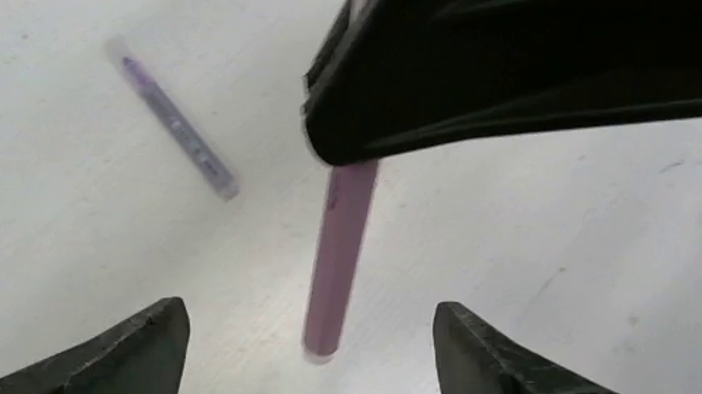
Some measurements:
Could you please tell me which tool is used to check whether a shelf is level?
A spirit level
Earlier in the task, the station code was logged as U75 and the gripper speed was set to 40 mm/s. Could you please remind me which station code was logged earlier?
U75
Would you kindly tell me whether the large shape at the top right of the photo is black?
Yes, the large shape at the top right is black.
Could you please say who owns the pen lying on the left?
Sorry, the photo can't show that.
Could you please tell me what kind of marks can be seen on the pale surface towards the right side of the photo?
Faint dark smudges or scuffs
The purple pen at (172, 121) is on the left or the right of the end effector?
Left.
